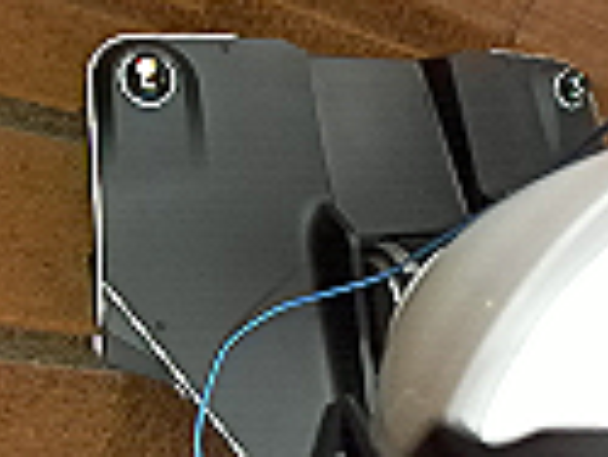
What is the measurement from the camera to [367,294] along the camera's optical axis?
1.342 ft

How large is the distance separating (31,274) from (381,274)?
51.6 cm

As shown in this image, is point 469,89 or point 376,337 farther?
point 469,89

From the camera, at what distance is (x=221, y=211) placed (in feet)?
1.371

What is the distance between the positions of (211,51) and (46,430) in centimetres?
57.4

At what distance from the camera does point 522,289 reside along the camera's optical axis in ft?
0.394

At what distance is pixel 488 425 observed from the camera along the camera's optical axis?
0.132m

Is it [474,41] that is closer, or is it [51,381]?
[51,381]

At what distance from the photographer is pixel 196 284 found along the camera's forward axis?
15.66 inches

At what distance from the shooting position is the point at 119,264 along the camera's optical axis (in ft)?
1.266

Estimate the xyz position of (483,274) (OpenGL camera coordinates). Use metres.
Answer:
(0.054, -0.014, -0.134)

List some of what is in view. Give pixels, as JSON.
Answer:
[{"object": "white bowl", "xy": [571, 303]}]

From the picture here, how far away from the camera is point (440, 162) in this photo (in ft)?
1.886

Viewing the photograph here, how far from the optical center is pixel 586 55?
99.8 cm

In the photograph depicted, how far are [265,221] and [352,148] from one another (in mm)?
169

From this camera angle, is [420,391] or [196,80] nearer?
[420,391]

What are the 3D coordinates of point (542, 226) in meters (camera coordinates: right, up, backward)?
(0.068, 0.001, -0.128)

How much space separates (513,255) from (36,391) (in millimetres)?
703
